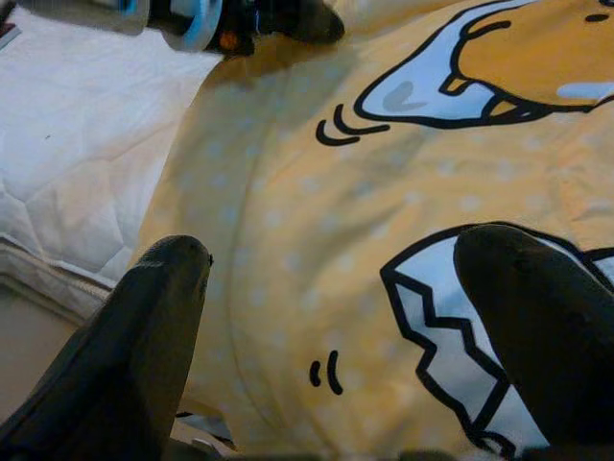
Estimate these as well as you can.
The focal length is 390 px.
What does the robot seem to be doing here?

It seems to be handling or arranging a printed cloth on a bed.

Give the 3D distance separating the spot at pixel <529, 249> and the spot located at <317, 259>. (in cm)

Around 14.3 centimetres.

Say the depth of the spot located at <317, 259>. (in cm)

21.6 centimetres, roughly.

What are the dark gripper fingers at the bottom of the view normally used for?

They are used for grasping and holding objects.

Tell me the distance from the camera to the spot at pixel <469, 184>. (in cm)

About 21.0 centimetres.

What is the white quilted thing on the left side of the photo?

It looks like a mattress.

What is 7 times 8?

56

